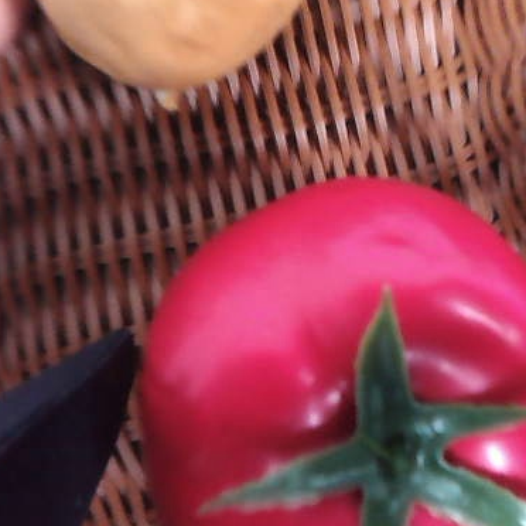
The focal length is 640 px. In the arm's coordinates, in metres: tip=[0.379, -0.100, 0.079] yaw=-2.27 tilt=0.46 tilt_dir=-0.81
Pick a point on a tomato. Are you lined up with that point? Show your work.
Tomato: pixel (348, 359)
Where the gripper would land: (362, 343)
Offset right in the image ≈ -0.003 m
Offset up in the image ≈ 0.002 m
Image right, in the arm's axes = (cos(yaw), sin(yaw)) = (cos(-2.27), sin(-2.27)) = (-0.644, -0.765)
Image up, in the arm's axes = (-sin(yaw), cos(yaw)) = (0.765, -0.644)
Move = offset right · image right + offset up · image up = -0.003 · (-0.644, -0.765) + 0.002 · (0.765, -0.644) = (0.003, 0.001) m
New position = tip + move = (0.379, -0.100) + (0.003, 0.001) = (0.382, -0.099) m
Length of the move = √(0.003² + 0.001²) = 0.003 m
Lined up (within 0.02 m)? 0.003 < 0.02, so yes
